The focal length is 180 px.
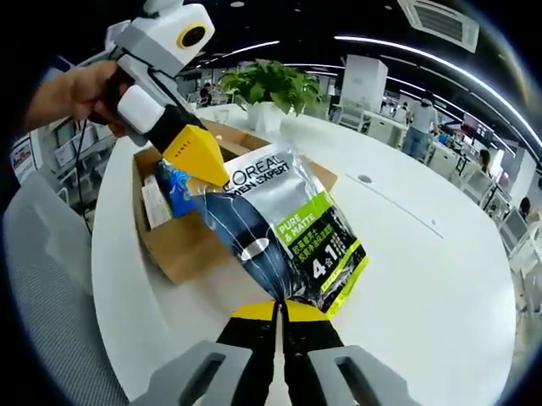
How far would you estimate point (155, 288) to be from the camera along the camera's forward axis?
168 mm

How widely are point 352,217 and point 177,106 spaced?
295mm

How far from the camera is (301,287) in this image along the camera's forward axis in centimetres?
12.0

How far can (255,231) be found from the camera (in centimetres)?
11.6

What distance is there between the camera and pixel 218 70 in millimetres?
4512

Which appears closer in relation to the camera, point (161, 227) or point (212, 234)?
point (161, 227)

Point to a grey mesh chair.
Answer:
(42,279)

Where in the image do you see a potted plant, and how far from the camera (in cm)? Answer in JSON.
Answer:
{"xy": [271, 85], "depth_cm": 50.2}

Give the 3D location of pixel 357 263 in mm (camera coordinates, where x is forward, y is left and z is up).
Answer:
(153, -73, -43)

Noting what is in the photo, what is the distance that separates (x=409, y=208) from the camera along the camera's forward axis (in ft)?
1.113

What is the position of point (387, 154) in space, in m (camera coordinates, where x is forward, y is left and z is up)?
(0.635, -0.464, 0.273)

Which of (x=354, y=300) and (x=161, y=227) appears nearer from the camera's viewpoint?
(x=161, y=227)

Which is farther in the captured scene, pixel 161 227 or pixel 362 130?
pixel 362 130

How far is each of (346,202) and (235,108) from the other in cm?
132.3

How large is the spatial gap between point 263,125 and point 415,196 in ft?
1.919

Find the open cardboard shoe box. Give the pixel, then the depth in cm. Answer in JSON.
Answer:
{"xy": [182, 249], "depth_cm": 15.6}

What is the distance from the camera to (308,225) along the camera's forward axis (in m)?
0.136

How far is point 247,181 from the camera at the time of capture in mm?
125

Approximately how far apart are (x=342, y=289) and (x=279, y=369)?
3.85 inches

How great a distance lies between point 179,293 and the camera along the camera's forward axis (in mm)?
172

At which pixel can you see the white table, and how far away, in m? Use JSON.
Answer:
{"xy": [423, 279], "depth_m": 0.199}
